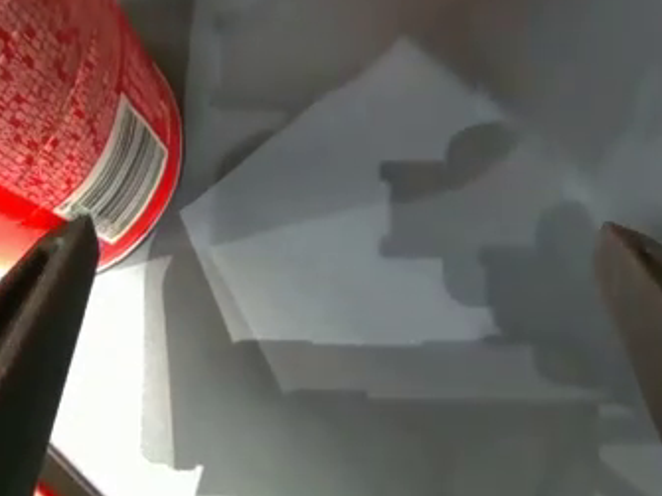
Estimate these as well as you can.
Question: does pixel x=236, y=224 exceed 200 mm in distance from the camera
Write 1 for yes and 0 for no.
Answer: 0

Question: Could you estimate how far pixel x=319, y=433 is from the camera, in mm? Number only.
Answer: 156

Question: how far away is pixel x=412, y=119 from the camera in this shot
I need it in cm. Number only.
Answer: 17.2

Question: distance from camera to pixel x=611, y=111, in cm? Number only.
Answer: 17.6

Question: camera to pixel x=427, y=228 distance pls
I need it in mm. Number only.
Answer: 167

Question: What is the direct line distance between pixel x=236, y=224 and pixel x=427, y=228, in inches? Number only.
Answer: 1.9

